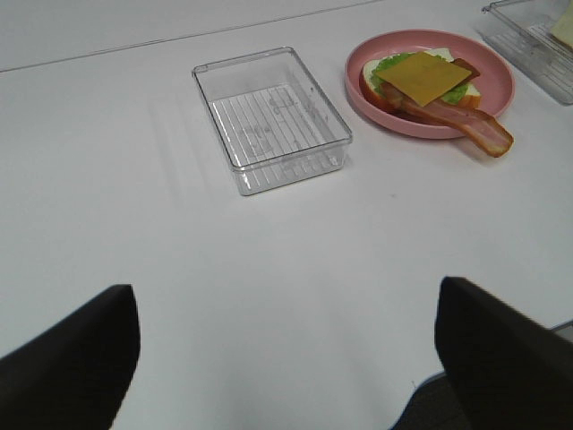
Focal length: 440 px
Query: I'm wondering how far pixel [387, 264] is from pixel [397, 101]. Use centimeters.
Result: 21.3 centimetres
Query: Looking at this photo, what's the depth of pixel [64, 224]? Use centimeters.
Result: 44.8 centimetres
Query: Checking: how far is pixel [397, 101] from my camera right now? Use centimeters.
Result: 52.8 centimetres
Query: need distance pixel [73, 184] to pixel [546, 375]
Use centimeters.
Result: 49.4 centimetres
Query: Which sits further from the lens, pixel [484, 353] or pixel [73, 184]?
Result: Pixel [73, 184]
